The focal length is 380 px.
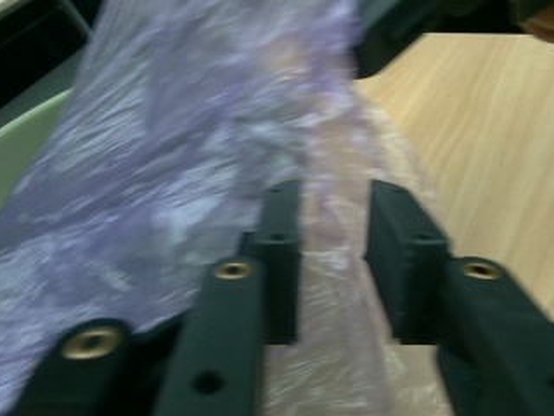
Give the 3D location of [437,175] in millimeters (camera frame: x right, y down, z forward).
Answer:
(152, -30, 346)

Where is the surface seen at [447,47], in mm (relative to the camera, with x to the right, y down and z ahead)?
(221, -207, 468)

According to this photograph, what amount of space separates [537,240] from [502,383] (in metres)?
0.286

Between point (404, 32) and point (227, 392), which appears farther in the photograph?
point (404, 32)

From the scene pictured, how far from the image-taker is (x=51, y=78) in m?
1.828

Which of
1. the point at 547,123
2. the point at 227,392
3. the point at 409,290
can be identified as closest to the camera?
the point at 227,392

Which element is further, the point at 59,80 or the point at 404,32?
the point at 59,80

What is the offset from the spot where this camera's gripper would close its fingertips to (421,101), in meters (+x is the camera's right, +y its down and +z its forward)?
(0.148, -0.129, 0.309)

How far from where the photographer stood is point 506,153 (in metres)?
0.334

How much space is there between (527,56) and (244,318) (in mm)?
490

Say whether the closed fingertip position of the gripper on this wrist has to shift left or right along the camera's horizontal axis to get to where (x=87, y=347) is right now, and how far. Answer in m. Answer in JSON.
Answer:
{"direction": "left", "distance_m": 0.048}

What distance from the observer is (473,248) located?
0.947 feet

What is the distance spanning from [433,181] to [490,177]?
0.049 meters

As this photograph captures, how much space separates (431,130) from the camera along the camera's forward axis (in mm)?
385

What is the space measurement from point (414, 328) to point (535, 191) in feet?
0.964

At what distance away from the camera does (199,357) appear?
0.177ft

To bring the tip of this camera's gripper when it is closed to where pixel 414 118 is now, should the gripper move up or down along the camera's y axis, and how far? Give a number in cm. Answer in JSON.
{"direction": "up", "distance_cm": 10.5}

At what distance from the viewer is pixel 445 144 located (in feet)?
1.202

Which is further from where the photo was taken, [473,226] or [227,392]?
[473,226]

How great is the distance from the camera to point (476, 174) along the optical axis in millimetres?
332

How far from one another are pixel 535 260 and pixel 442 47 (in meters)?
0.323

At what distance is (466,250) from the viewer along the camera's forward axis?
0.952ft

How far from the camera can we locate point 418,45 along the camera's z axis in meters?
0.492

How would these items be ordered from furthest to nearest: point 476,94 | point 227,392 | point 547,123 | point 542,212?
1. point 476,94
2. point 547,123
3. point 542,212
4. point 227,392

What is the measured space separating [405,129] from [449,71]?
10.7 centimetres

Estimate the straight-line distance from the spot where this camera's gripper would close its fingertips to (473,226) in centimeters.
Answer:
23.9

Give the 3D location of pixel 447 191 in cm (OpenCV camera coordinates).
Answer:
(15.5, -1.5, 33.1)
